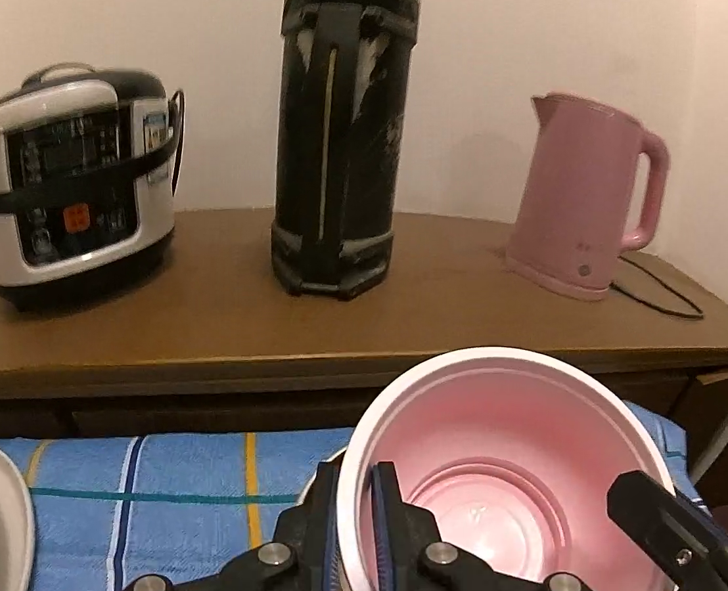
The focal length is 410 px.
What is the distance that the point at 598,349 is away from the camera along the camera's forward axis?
12.80 inches

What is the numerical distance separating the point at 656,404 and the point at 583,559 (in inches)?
16.15

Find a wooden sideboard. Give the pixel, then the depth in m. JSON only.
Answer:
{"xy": [228, 326], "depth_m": 0.288}

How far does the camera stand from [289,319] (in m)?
0.305

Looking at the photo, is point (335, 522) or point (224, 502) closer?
point (335, 522)

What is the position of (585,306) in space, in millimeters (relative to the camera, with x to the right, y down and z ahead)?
(250, 4, 409)

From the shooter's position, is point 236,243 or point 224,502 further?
point 236,243

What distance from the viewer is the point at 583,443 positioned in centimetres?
13.1

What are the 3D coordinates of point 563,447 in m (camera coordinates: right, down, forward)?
(0.079, 0.056, 0.136)

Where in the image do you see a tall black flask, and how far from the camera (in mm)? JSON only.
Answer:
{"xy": [340, 121], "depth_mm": 267}

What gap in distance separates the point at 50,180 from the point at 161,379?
18.2 cm

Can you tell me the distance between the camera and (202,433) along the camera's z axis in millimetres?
250

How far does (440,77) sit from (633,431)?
0.603 m

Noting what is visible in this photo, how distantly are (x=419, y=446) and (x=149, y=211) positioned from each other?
30.5 centimetres

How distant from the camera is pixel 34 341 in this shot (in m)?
0.243

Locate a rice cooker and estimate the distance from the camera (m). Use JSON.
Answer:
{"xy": [71, 186], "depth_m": 0.244}

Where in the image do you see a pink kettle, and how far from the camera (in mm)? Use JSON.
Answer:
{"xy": [589, 193], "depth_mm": 389}

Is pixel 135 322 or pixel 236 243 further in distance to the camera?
pixel 236 243

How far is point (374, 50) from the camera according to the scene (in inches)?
10.59

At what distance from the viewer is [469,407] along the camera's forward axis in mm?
139

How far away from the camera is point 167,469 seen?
0.211 meters
